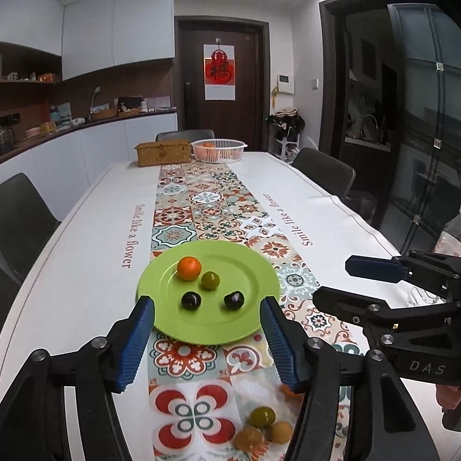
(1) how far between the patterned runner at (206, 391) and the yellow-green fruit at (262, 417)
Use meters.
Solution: 0.074 meters
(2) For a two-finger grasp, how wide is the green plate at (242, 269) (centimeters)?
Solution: 21.2 centimeters
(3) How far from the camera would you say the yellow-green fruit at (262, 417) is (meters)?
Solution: 0.167 meters
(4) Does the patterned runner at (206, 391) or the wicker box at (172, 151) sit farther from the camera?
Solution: the wicker box
